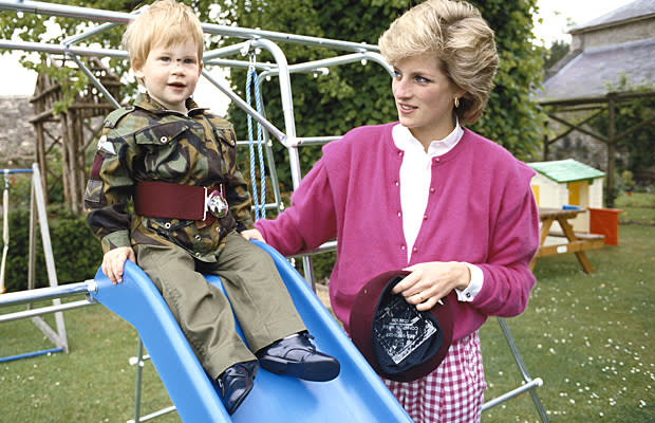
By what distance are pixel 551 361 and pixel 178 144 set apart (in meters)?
3.24

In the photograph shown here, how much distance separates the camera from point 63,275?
19.1 feet

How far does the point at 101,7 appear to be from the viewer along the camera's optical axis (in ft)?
18.3

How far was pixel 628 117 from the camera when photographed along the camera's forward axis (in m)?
9.15

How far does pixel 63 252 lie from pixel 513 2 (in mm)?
5416

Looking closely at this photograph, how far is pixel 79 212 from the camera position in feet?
22.1

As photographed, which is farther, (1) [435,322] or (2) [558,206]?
(2) [558,206]

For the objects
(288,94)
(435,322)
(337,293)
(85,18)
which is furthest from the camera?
(288,94)

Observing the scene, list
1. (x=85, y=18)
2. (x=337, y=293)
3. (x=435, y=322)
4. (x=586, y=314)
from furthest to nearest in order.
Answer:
(x=586, y=314) > (x=85, y=18) > (x=337, y=293) > (x=435, y=322)

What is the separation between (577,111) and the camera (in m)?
10.3

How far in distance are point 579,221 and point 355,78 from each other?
3356 mm

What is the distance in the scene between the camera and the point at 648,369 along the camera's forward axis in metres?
3.63

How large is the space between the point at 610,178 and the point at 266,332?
9203 mm

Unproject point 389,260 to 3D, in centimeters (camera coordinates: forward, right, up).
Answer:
(144, 16, -12)

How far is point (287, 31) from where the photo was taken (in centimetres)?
605

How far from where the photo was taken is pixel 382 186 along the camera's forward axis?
1447 mm

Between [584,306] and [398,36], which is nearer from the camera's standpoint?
[398,36]

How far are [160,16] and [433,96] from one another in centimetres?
68

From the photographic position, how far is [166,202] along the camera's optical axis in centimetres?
140

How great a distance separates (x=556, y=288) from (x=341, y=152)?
4688mm

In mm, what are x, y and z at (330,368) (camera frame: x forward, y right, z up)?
(1206, 6, -332)

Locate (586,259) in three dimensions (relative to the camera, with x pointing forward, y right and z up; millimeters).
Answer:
(6094, 2770, -513)

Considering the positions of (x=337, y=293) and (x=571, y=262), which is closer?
(x=337, y=293)
